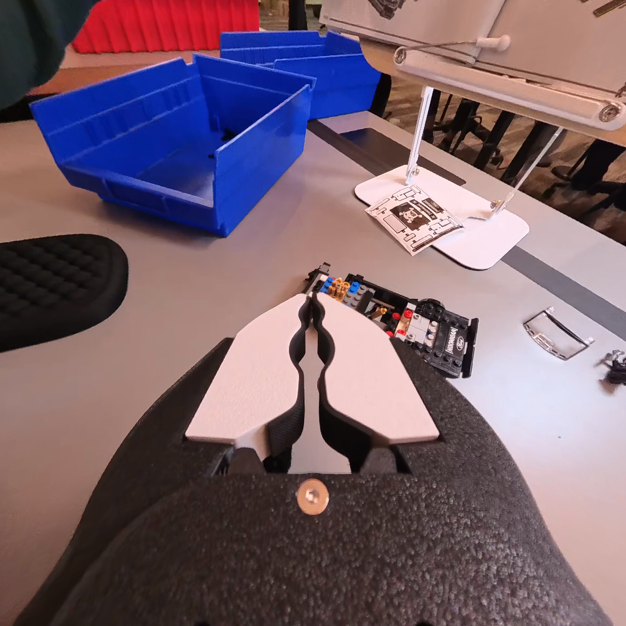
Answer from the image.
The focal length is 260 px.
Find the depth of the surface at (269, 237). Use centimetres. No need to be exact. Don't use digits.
thirty-three centimetres
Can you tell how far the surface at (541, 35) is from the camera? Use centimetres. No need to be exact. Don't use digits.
twenty-two centimetres
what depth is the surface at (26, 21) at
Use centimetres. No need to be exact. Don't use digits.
nineteen centimetres
